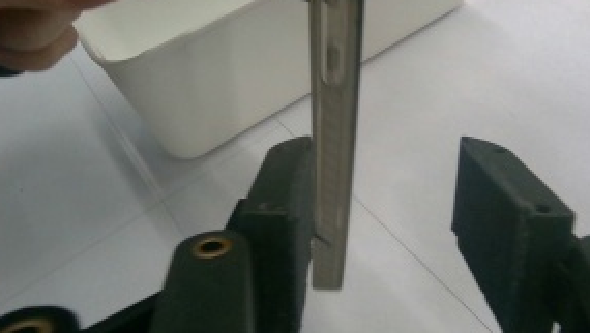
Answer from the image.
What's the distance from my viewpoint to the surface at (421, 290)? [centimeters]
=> Its depth is about 23 cm.
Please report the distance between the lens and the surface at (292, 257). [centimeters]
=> It's roughly 8 cm from the lens.
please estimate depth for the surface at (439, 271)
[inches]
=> Roughly 9 in.
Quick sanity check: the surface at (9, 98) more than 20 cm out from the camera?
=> yes
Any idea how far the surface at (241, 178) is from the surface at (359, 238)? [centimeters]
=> About 9 cm apart.
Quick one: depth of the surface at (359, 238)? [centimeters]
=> That's 25 cm.
